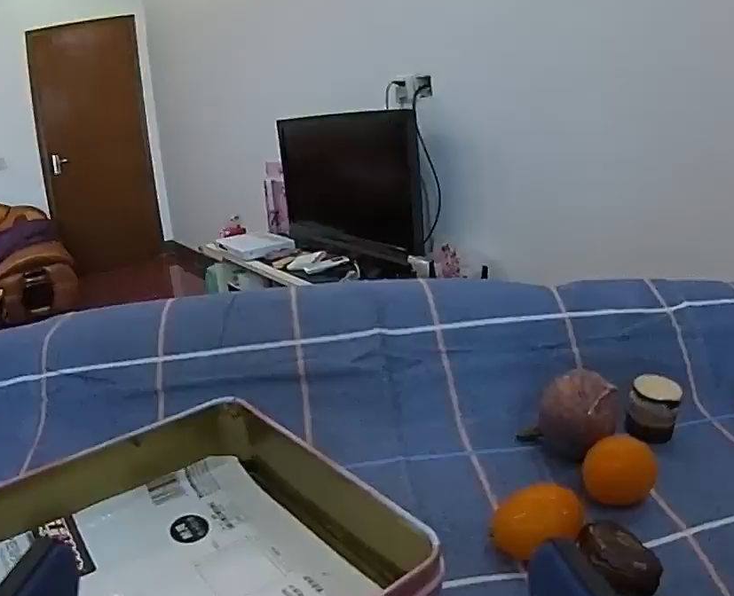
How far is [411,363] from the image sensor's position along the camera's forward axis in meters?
0.335

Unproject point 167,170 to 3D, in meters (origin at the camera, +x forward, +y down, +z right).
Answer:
(3.924, -1.024, -1.500)

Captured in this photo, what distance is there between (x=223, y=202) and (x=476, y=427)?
3044 mm

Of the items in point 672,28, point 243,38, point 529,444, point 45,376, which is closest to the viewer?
point 529,444

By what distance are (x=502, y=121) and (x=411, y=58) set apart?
1.385 feet

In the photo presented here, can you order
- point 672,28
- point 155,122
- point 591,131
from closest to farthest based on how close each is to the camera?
point 672,28 < point 591,131 < point 155,122

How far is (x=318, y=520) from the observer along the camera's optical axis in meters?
0.234

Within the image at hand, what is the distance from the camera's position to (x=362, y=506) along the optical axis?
200mm

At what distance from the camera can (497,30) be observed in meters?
1.356

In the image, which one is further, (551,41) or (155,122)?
(155,122)

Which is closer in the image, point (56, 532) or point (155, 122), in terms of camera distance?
point (56, 532)

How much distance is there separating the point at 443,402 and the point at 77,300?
11.565 ft

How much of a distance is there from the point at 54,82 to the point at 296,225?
9.199 ft

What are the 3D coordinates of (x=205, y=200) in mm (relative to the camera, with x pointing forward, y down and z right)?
(3380, -650, -1024)

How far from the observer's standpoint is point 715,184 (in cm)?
98.2

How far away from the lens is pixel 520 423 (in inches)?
12.37

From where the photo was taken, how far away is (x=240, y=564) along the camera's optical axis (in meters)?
0.213

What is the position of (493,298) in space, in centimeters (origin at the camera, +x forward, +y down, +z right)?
(36.3, -0.1, 8.6)

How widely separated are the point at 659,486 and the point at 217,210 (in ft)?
10.702

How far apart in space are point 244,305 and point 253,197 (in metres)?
2.534

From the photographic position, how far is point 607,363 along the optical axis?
339mm

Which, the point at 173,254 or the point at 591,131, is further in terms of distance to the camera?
the point at 173,254

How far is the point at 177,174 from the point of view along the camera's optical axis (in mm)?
3738
